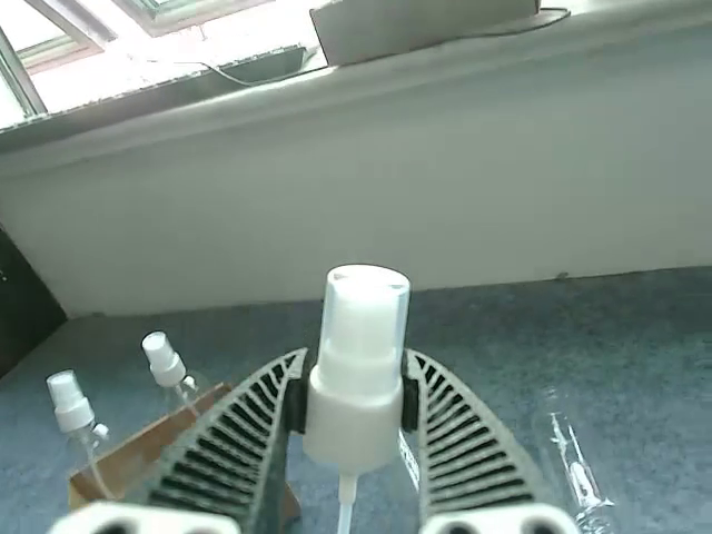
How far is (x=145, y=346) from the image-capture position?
0.38 metres

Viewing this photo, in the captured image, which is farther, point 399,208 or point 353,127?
point 399,208

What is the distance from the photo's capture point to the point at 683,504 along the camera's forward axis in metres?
0.31

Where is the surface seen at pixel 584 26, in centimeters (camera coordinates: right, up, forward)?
(15.5, 17.3, 36.1)

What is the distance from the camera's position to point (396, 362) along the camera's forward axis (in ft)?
0.38

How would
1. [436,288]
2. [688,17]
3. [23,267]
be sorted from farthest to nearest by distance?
1. [23,267]
2. [436,288]
3. [688,17]

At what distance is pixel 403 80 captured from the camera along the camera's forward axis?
0.41 m

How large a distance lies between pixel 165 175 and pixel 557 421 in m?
0.47

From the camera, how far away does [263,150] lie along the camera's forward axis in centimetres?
51.9

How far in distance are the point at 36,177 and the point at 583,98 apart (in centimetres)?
62.0

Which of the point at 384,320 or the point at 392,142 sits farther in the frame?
the point at 392,142

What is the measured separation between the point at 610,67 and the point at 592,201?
12.3 centimetres

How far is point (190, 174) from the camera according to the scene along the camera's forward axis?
1.833ft

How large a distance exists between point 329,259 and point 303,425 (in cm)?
47.3

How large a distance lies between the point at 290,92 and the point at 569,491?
0.38m

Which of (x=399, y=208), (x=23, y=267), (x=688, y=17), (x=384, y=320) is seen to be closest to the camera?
(x=384, y=320)

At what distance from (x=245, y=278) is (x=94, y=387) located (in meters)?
0.22

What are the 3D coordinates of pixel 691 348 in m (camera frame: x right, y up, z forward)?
(0.264, -0.066, 0.410)

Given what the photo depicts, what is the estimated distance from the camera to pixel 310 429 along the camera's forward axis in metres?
0.12

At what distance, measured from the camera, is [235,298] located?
0.67m

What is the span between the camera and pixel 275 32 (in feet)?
2.79

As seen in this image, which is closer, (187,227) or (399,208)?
(399,208)

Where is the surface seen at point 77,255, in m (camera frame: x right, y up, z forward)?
(-0.397, 0.017, 0.685)
